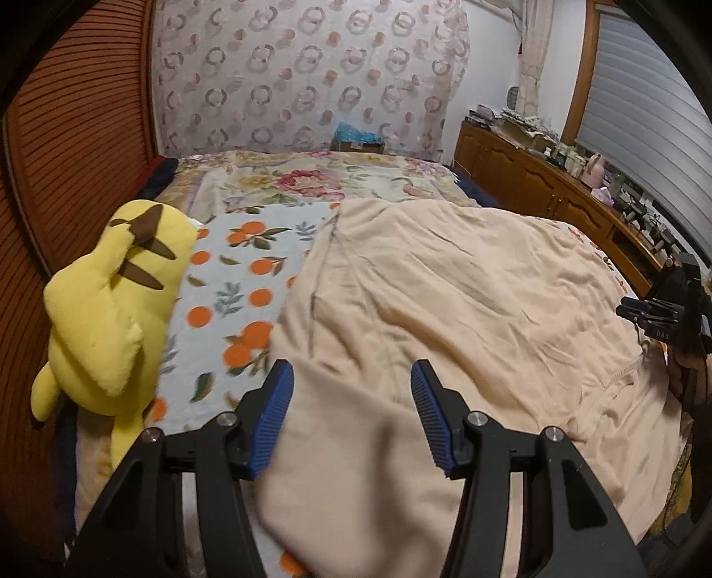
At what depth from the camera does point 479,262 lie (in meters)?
0.276

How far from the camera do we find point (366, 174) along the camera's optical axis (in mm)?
1137

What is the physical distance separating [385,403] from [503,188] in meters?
1.976

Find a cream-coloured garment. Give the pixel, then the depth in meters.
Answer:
(445,284), 0.246 meters

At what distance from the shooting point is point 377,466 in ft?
0.436

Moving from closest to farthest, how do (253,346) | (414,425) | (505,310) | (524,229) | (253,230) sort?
(414,425) → (253,346) → (505,310) → (253,230) → (524,229)

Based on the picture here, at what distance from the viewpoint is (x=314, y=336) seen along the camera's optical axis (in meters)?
0.192

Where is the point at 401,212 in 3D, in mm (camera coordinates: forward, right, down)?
(301, 55, -95)

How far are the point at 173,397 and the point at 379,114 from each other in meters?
2.157

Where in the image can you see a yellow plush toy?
(111, 303)

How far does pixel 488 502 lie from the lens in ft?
0.137

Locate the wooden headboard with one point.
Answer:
(66, 155)

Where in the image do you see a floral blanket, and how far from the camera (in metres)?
(311,177), 1.053 metres

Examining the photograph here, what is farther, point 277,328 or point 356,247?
point 356,247

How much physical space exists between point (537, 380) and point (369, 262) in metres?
0.184

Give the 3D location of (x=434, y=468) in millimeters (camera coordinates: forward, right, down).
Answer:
(133, 48, 103)

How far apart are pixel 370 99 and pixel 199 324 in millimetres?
2077

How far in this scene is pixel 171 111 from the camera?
1.296 metres

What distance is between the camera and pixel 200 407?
145 mm

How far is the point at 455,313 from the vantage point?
0.223 metres

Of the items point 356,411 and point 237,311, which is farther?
point 237,311
